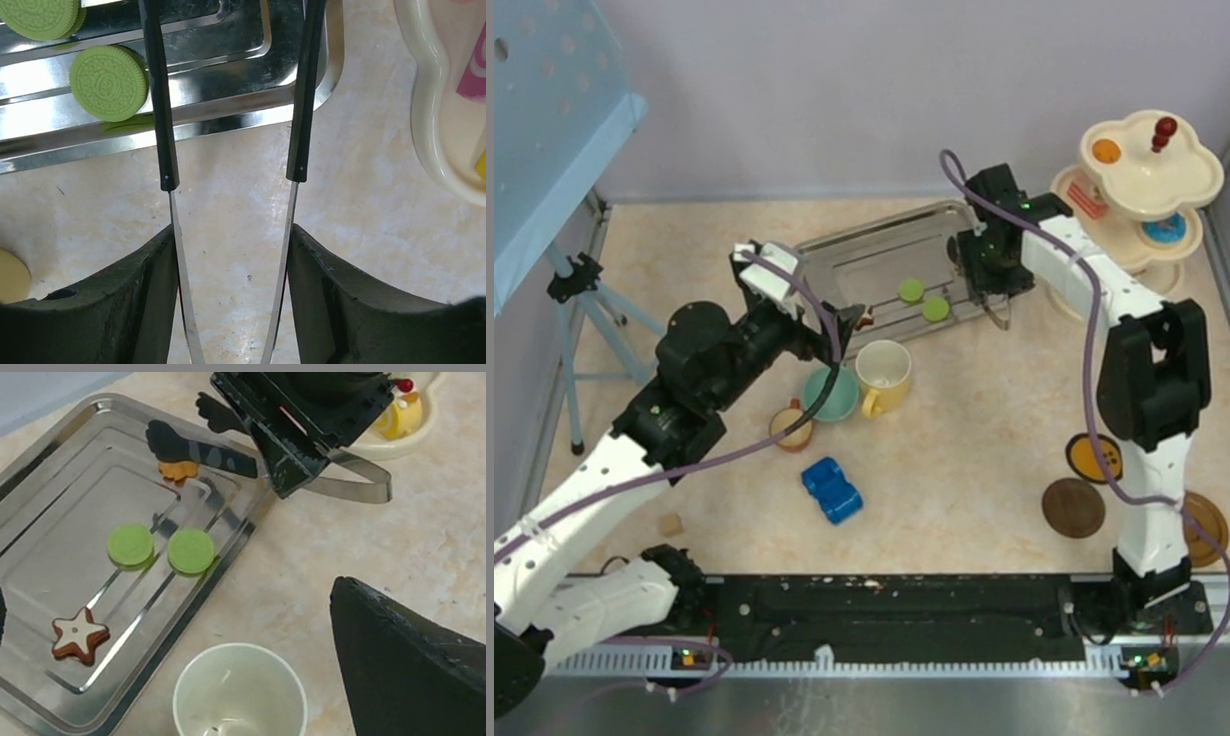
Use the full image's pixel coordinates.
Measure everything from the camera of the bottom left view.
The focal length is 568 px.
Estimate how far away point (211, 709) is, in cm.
40.2
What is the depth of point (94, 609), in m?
0.499
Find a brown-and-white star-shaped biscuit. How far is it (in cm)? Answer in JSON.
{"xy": [80, 633], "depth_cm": 47.3}
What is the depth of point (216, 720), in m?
0.415
